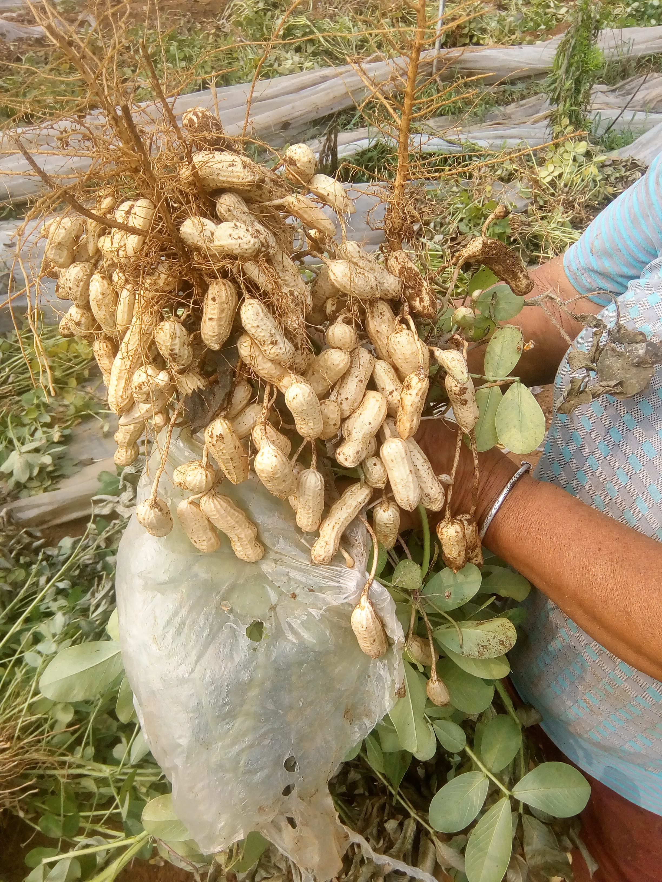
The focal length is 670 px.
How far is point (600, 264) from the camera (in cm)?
44.6
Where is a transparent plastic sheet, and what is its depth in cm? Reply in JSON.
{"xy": [251, 682], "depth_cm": 35.2}
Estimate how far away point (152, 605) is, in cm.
36.4
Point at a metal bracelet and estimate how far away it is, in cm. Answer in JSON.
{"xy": [503, 495], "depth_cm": 38.2}
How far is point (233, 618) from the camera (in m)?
0.353
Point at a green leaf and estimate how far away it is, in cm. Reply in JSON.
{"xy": [412, 714], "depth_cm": 39.4}
